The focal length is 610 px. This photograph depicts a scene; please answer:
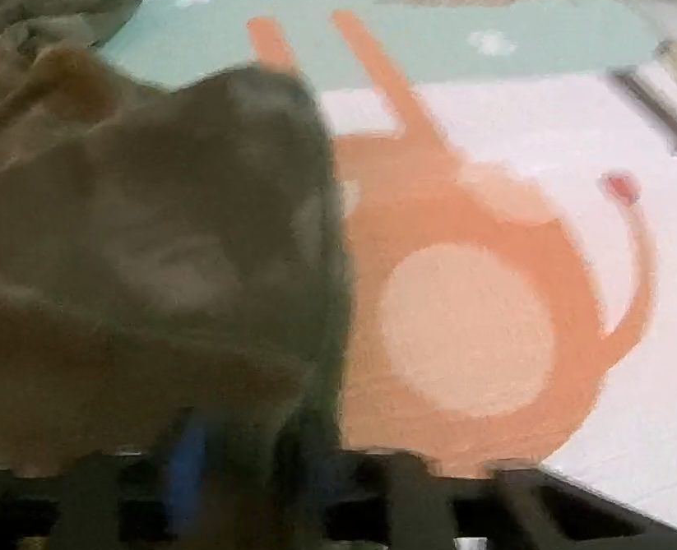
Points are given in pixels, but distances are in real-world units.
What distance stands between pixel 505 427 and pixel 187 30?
31.7 centimetres

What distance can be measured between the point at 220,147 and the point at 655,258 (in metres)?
0.189

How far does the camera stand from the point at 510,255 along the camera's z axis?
0.792 ft

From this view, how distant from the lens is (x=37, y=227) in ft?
0.641

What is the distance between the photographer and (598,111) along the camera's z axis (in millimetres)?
324

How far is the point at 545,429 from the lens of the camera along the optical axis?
7.75 inches

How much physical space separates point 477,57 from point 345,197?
0.165 meters

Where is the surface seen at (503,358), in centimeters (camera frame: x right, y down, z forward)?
(5.9, 2.9, 21.2)

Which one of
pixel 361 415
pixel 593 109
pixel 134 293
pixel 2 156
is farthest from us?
pixel 593 109

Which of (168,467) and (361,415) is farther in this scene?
(361,415)

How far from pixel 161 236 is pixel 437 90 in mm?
195

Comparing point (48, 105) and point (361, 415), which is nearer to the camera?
point (361, 415)

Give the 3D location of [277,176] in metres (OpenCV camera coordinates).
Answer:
(-0.020, -0.034, 0.208)

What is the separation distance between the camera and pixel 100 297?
0.542ft

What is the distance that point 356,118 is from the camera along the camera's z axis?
1.000 feet

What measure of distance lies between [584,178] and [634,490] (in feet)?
0.499

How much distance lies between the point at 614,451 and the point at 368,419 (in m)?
0.088

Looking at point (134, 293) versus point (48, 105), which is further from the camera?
point (48, 105)

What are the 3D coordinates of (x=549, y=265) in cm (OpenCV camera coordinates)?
(8.5, -0.4, 23.9)

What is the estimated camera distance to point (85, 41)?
1.107 ft

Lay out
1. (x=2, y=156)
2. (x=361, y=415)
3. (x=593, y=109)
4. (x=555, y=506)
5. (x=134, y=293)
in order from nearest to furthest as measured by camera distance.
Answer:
(x=555, y=506)
(x=134, y=293)
(x=361, y=415)
(x=2, y=156)
(x=593, y=109)

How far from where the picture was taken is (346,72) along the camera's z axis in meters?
0.336

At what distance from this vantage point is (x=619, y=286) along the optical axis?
0.236m
